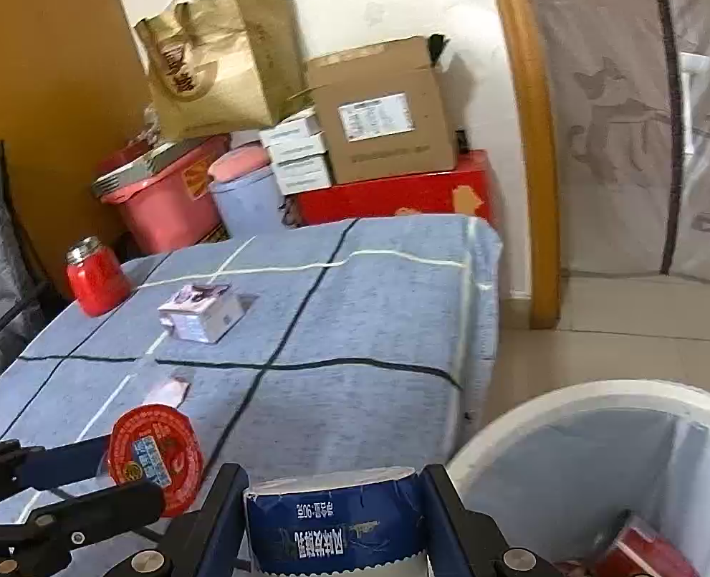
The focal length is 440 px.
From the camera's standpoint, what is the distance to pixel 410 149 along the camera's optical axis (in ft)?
2.69

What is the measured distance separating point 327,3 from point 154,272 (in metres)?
0.71

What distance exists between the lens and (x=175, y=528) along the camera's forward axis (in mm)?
79

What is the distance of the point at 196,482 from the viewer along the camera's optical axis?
0.522 ft

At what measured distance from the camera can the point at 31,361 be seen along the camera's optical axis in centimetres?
49.2

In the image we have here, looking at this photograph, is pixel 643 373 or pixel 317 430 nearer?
pixel 317 430

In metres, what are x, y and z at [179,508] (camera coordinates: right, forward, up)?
(-0.071, 0.151, -0.086)

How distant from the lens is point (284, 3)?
82.9 centimetres

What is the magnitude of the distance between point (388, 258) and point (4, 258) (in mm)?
651

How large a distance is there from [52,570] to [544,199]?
40.54 inches

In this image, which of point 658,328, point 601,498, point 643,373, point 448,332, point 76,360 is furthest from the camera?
point 658,328

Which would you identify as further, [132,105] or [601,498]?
[132,105]

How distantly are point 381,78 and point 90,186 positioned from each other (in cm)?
71.2

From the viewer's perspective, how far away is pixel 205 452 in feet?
0.91

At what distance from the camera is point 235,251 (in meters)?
0.59

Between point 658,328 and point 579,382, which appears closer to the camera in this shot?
point 579,382

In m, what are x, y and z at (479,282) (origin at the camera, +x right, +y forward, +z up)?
(0.120, 0.415, 0.008)

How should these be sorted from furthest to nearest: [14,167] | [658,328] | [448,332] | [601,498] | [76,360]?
[658,328]
[14,167]
[76,360]
[448,332]
[601,498]

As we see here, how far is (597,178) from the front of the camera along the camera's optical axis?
110.0 centimetres

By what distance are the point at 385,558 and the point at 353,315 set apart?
0.29 meters

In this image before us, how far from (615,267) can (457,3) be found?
90.3 cm

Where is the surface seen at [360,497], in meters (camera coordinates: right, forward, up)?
(0.002, 0.087, -0.044)

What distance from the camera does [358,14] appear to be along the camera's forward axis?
0.85m
